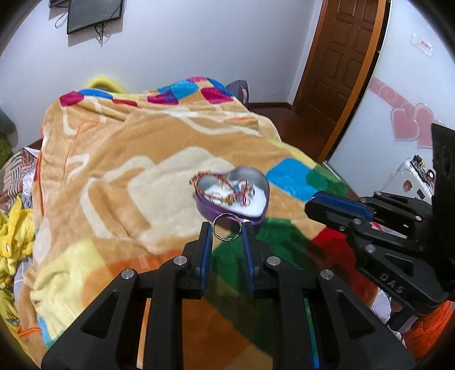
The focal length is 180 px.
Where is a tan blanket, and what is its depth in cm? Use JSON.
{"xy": [136, 159], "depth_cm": 26.5}
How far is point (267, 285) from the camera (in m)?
0.067
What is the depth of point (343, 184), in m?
0.328
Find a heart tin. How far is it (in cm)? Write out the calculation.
Position in the image: (250, 196)
Edges: (194, 190), (269, 198)
Size in the image = sqrt((269 - 194)^2 + (198 - 190)^2) = 75 px
Physical size: about 9.5 cm
Distance from the camera = focal length * physical size / size in the image = 180 * 9.5 / 75 = 22.8 cm
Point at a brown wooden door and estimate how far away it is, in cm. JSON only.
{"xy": [338, 57], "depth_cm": 116.2}
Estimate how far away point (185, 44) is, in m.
0.986
